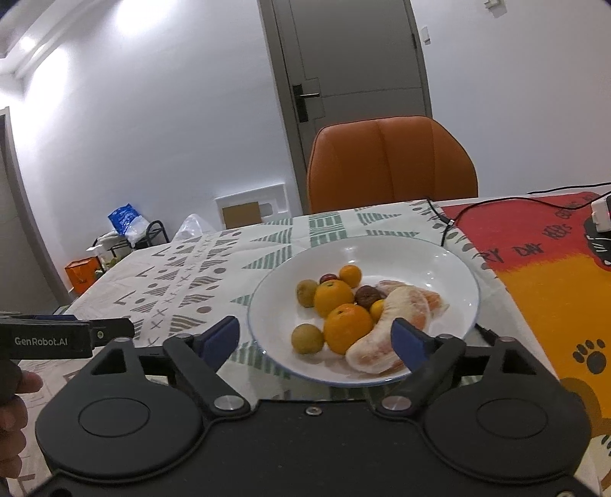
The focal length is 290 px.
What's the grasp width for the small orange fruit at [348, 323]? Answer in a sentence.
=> The width of the small orange fruit at [348, 323] is 4.0 cm.
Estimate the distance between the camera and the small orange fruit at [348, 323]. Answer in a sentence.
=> Measured from the camera, the small orange fruit at [348, 323] is 21.4 cm away.
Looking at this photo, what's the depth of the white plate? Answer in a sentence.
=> From the lens, the white plate is about 29.0 cm away.
